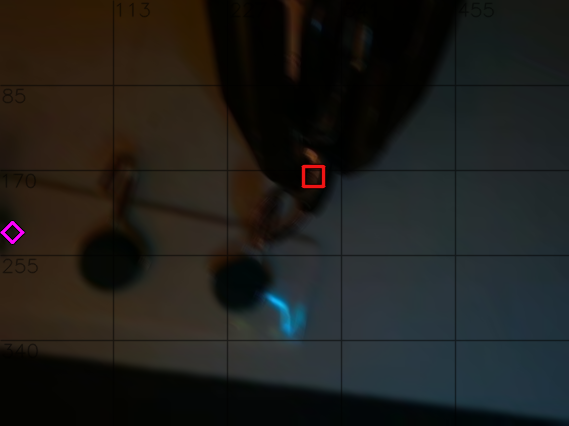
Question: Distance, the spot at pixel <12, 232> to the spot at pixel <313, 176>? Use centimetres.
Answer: around 11.0 centimetres

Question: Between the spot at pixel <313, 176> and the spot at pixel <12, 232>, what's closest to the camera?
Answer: the spot at pixel <313, 176>

